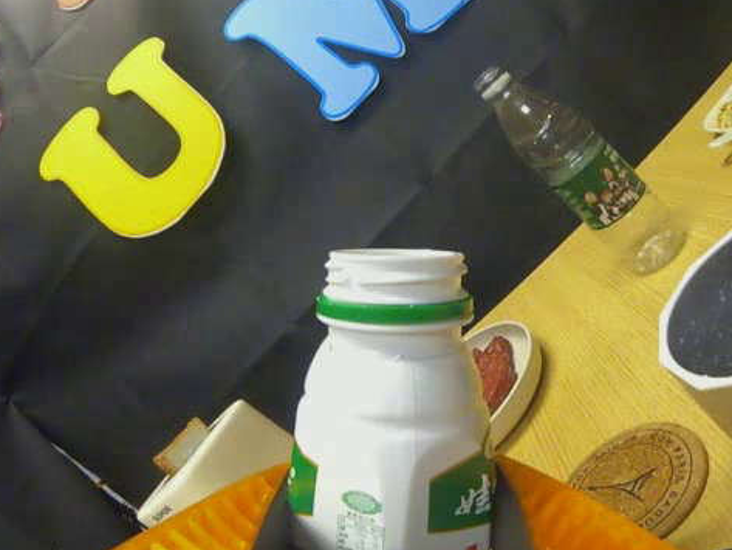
depth check: the white juice bottle near (386, 460) vs the round cork coaster near (639, 477), which is farther
Answer in JSON.
=> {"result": "round cork coaster"}
Which one is less deep in the scene, the spot at pixel (720, 468) or the spot at pixel (206, 436)? Answer in JSON.
=> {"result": "spot at pixel (720, 468)"}
So how far away from us is the spot at pixel (441, 25) in this picture? (Unit: cm) Answer in JSON.
=> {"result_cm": 68.5}
What distance separates the spot at pixel (700, 62) from the camera? (Unit: cm) Answer in JSON.
=> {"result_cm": 64.6}
